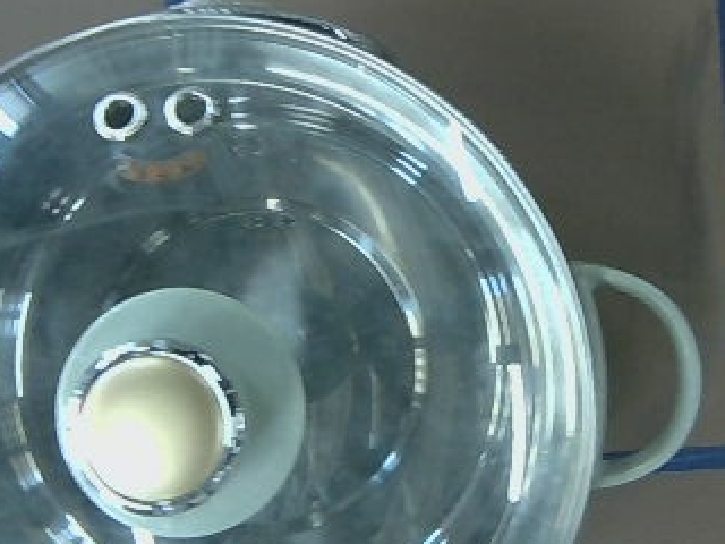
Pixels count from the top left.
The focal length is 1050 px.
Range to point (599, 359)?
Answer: 33 centimetres
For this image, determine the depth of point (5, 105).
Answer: 34 centimetres
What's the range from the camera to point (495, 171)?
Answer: 32 centimetres
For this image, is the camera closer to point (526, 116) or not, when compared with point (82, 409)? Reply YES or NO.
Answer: NO
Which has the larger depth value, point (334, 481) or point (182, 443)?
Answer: point (334, 481)
